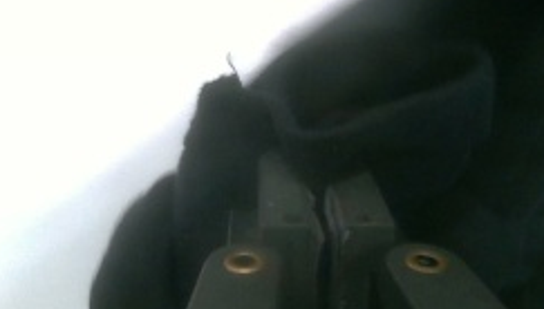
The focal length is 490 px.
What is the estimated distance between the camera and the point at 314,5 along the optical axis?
0.349 meters

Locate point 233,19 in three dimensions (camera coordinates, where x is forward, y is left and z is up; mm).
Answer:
(326, 26, 91)

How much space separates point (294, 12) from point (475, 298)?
11.85 inches

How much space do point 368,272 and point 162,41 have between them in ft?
0.824

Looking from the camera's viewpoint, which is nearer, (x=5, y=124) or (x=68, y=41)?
(x=5, y=124)

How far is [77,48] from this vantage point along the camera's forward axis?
0.287 m

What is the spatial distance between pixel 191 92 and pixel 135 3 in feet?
0.321

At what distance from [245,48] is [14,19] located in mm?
146

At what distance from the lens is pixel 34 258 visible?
0.196m

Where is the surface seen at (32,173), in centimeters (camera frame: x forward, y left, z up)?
(22.4, 11.2, -0.9)

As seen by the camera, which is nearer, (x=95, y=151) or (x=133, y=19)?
(x=95, y=151)

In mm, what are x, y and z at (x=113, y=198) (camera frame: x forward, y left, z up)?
(220, 73, -20)

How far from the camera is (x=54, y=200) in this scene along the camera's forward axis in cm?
21.5

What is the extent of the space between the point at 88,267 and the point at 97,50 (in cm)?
14.6

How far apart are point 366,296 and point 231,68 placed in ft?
0.734

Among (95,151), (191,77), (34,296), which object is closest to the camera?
(34,296)

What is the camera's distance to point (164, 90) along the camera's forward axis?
0.891ft

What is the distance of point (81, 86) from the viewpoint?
0.266 m

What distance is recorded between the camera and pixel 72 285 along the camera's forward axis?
19.0cm

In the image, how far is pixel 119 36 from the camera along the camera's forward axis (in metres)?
0.300

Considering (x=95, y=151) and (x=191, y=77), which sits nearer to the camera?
(x=95, y=151)

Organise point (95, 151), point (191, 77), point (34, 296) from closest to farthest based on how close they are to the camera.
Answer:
point (34, 296)
point (95, 151)
point (191, 77)

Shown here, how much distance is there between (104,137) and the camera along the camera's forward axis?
0.799 feet
